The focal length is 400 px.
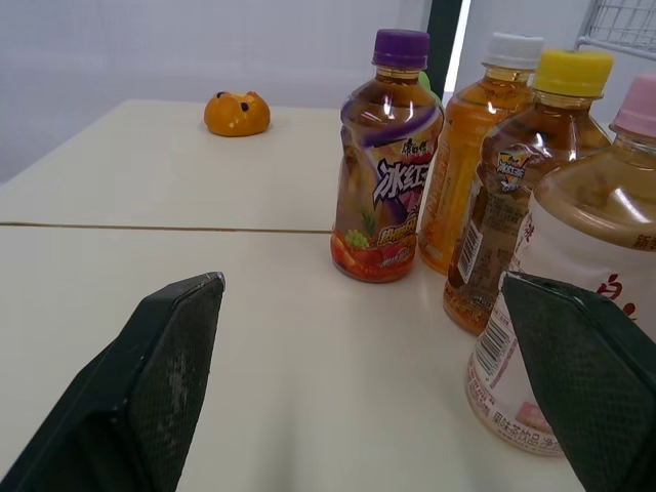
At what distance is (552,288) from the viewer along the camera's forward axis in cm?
8.3

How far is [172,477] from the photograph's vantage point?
68 millimetres

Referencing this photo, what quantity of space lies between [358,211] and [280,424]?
13.0cm

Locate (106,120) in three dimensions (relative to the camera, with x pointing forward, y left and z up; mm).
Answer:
(535, 299, 166)

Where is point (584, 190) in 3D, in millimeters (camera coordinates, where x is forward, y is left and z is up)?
(137, -87, 19)

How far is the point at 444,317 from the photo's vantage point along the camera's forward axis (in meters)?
0.257

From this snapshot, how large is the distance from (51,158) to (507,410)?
0.471m

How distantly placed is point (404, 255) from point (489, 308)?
6.5 cm

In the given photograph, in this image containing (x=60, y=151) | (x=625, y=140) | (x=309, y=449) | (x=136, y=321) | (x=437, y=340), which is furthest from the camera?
(x=60, y=151)

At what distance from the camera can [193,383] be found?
0.079m

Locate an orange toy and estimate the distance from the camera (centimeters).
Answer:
(236,113), 50.1 centimeters

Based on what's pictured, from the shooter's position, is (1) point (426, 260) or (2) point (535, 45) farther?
(1) point (426, 260)

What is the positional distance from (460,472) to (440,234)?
0.502 ft

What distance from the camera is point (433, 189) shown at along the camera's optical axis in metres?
0.280

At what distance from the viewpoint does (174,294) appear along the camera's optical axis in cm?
7.9

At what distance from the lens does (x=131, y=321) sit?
7.1cm

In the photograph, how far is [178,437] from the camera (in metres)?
0.071

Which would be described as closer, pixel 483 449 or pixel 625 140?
pixel 625 140
